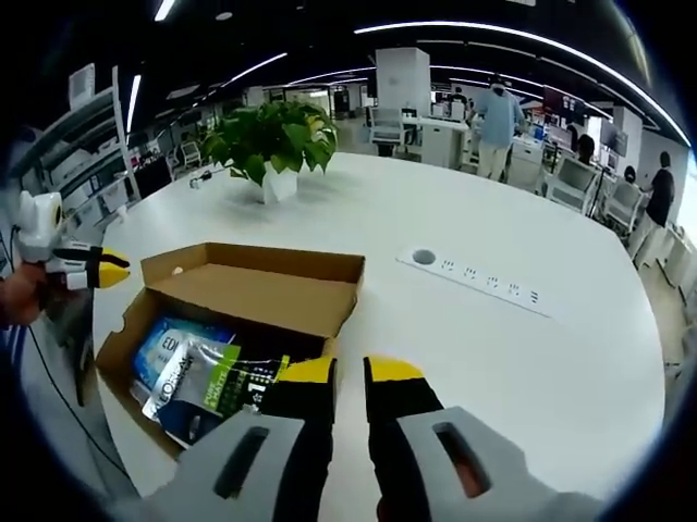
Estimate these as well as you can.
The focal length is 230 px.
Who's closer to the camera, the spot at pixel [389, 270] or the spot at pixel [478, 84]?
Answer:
spot at pixel [389, 270]
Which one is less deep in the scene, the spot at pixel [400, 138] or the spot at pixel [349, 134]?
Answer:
spot at pixel [400, 138]
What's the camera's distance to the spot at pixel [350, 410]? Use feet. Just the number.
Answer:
0.7
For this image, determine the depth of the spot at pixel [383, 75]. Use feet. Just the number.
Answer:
13.2
